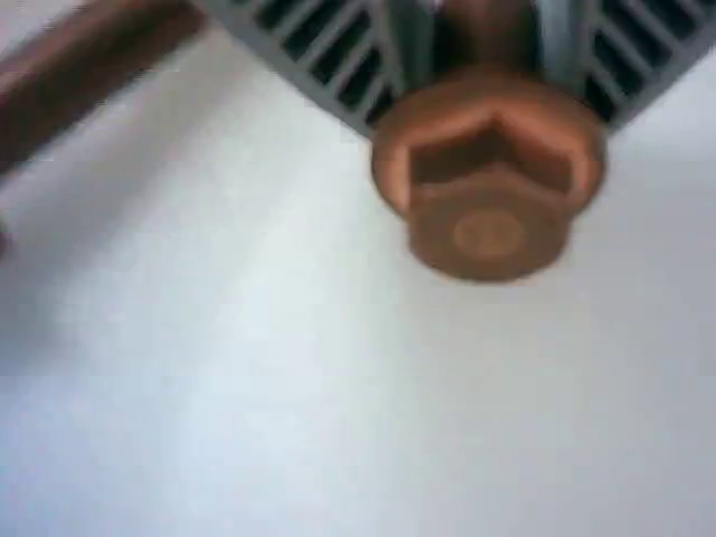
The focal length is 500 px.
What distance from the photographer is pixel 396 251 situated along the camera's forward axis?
0.14 meters

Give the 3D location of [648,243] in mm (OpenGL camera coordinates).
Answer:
(79, 7, -137)

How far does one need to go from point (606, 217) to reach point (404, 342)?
67 millimetres

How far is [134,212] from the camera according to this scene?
14.0 centimetres

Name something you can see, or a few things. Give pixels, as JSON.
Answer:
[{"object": "copper bolt", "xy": [488, 185]}]

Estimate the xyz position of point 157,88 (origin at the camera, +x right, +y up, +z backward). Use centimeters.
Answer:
(-4.9, 4.4, -12.5)

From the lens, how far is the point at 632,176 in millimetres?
129

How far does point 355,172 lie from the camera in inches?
5.20

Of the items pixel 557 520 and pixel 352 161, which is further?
pixel 557 520

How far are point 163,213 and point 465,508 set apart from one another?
14.8 cm

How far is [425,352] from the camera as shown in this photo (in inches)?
6.20

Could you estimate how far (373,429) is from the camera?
0.17 metres

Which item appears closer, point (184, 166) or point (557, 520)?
point (184, 166)

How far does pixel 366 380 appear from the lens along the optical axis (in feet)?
0.54

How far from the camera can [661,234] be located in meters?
0.14

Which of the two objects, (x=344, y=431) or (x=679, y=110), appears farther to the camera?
(x=344, y=431)

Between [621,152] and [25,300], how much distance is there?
17.4 centimetres

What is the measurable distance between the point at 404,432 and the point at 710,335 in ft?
0.32
